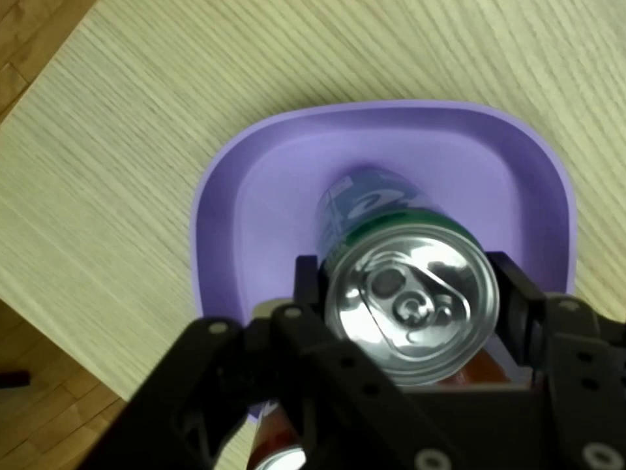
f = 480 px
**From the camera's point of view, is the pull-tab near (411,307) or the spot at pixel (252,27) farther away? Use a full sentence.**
Given the spot at pixel (252,27) and the pull-tab near (411,307), the farther one from the lens is the spot at pixel (252,27).

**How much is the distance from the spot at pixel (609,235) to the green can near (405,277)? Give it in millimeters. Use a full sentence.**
The vector from the spot at pixel (609,235) to the green can near (405,277) has a length of 164 mm.

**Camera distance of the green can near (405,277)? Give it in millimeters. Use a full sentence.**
From the look of it, the green can near (405,277) is 146 mm from the camera.

